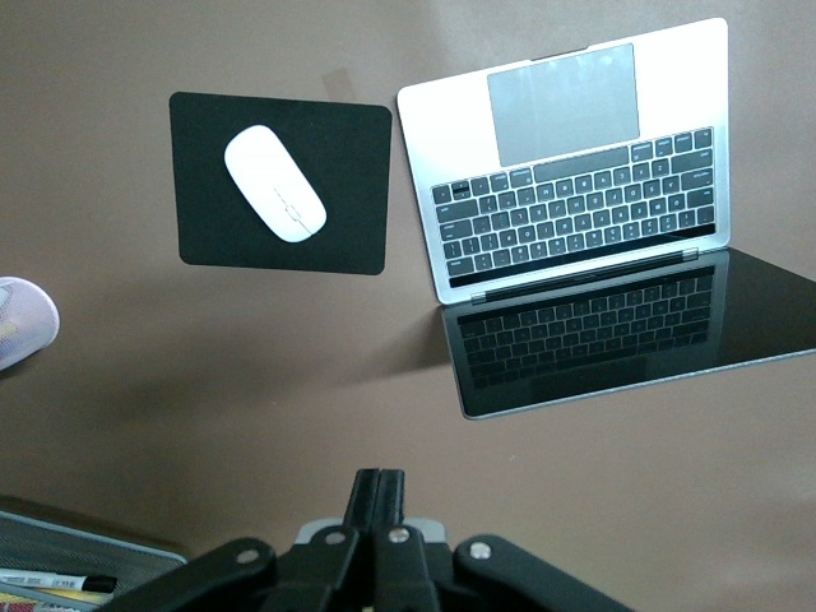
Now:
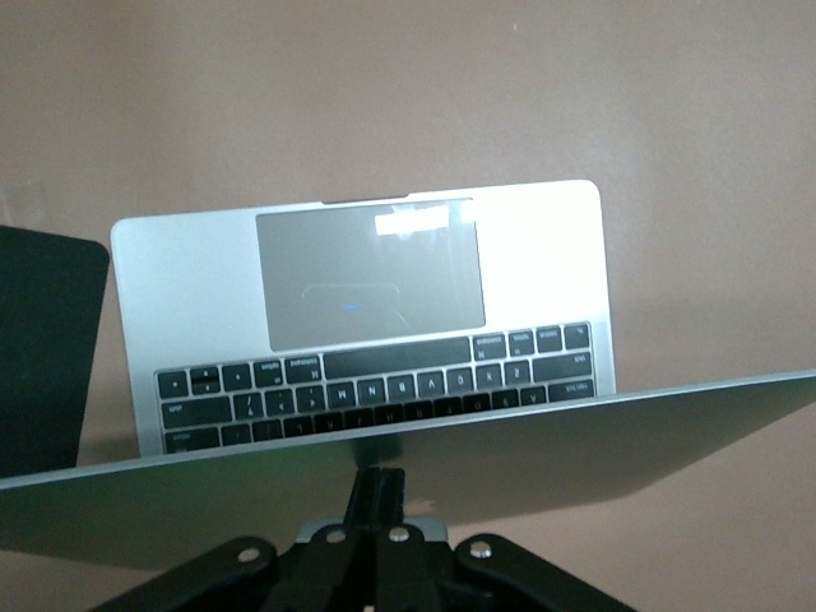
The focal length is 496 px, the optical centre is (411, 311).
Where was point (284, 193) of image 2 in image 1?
[501, 56]
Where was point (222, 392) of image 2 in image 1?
[472, 196]
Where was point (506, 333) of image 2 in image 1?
[653, 140]
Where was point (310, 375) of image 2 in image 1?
[525, 181]
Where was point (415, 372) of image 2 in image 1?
[592, 173]
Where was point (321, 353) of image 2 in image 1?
[532, 166]
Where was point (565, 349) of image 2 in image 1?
[694, 149]
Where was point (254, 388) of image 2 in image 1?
[491, 192]
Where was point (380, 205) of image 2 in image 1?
[568, 57]
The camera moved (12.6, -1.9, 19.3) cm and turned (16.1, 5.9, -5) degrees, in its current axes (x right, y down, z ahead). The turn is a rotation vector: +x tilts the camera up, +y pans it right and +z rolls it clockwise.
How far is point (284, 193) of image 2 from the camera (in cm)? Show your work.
In image 1: (501, 56)
Lens distortion: small
Without the rotation = (501, 56) rotated by (-16.1, -5.9, 5) degrees = (457, 221)
Parallax in x = 457 - 284 = 173 px
Pixels from centre = 457 - 411 = 46 px
Depth = (focal length * move right - pixels from centre * move ahead) / parallax = (496 * 12.6 - 46 * 19.3) / 173 = (6249.6 - 887.8) / 173 = 5361.8 / 173 = 31.0 cm
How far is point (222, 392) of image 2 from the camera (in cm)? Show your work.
In image 1: (472, 196)
Lens distortion: small
Without the rotation = (472, 196) rotated by (-16.1, -5.9, 5) degrees = (423, 341)
Parallax in x = 423 - 222 = 201 px
Pixels from centre = 423 - 411 = 12 px
Depth = (focal length * move right - pixels from centre * move ahead) / parallax = (496 * 12.6 - 12 * 19.3) / 201 = (6249.6 - 231.6) / 201 = 6018 / 201 = 29.9 cm
